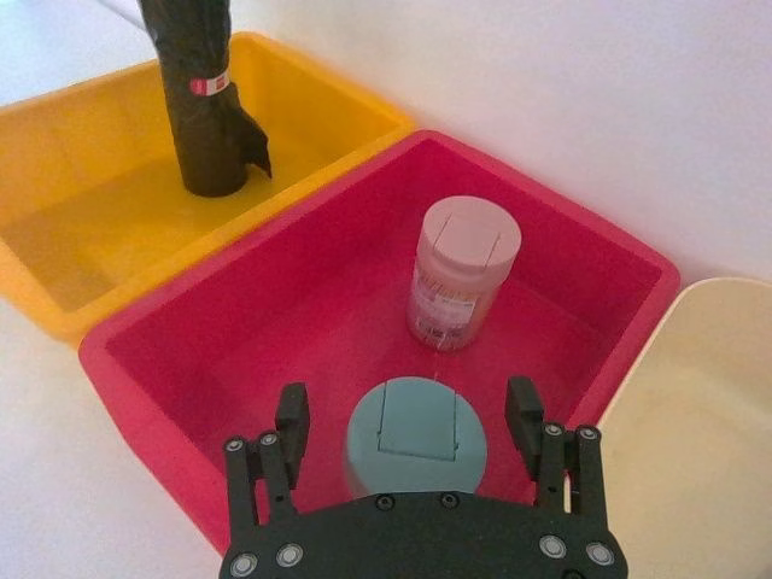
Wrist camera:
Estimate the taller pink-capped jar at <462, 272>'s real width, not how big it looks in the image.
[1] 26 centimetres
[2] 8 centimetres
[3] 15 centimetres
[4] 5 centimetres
4
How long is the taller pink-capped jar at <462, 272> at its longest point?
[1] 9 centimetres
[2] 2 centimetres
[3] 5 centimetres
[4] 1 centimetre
1
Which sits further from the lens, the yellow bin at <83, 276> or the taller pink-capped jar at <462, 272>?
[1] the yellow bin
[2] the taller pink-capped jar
1
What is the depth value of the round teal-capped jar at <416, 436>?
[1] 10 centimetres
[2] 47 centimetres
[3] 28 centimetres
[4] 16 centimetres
4
